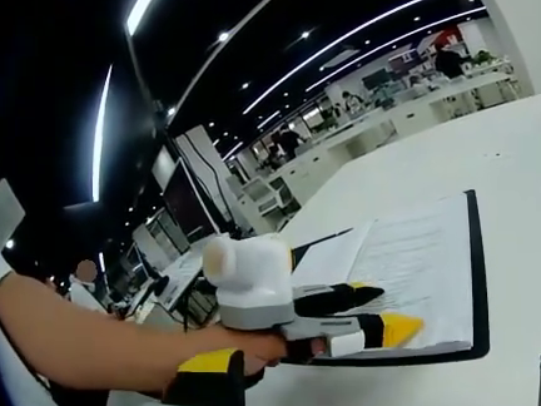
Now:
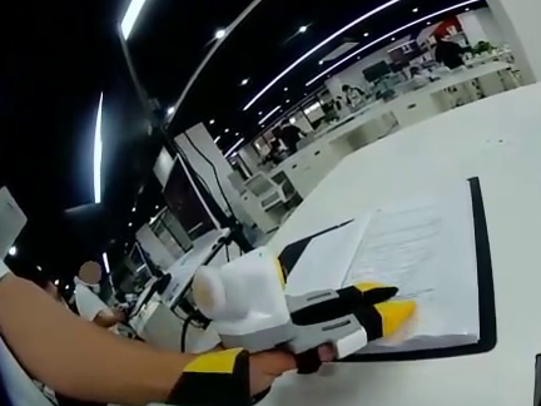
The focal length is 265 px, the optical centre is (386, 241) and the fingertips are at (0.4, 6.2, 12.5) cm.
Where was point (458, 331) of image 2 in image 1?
[453, 338]
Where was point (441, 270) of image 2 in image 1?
[438, 279]
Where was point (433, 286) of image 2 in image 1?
[430, 294]
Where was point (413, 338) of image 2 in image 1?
[409, 345]
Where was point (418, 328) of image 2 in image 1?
[415, 335]
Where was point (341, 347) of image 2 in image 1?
[335, 345]
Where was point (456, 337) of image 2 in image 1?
[451, 344]
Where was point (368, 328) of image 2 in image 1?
[368, 333]
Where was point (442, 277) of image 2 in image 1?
[439, 286]
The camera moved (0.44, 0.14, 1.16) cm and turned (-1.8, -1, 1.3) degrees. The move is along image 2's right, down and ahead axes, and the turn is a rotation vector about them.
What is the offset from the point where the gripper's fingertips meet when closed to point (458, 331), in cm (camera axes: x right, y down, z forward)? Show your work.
In image 1: (453, 338)
Lens distortion: small
Without the rotation = (453, 338) rotated by (1.8, 1, -1.3) degrees = (459, 328)
Disparity in y = 328 − 331 = -3 px, too small to triangulate
Depth by eye ≈ 21.2 cm
Right of the camera ≈ 6.2 cm
Down from the camera ≈ 7.7 cm
Offset = (right, down, depth) − fingertips = (6.2, 7.7, 21.2) − (0.4, 6.2, 12.5) = (5.8, 1.5, 8.7) cm
Between the fingers? no
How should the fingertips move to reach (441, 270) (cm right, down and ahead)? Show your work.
In image 1: (438, 279)
Lens distortion: small
Without the rotation = (438, 279) rotated by (1.8, 1, -1.3) degrees = (443, 269)
Disparity in x = 443 − 441 = 2 px, too small to triangulate
Depth by eye ≈ 28.9 cm
Right of the camera ≈ 6.2 cm
Down from the camera ≈ 3.2 cm
Offset = (right, down, depth) − fingertips = (6.2, 3.2, 28.9) − (0.4, 6.2, 12.5) = (5.8, -3.0, 16.4) cm
Between the fingers? no
